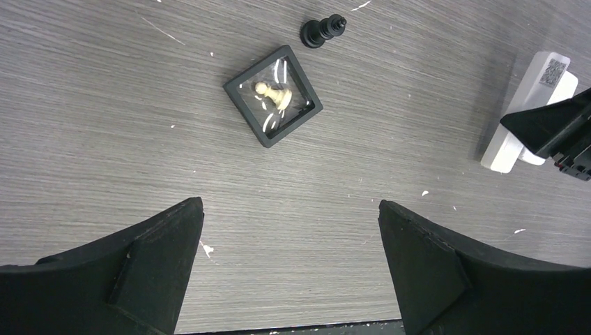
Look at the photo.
In the approach direction, what's the distance between the fingertips and the QR code at x=553, y=73 (metres)?
Answer: 0.25
How far left/right must the TCP travel to sit in line with the QR code at x=553, y=73 (metres)?
Answer: right 0.33
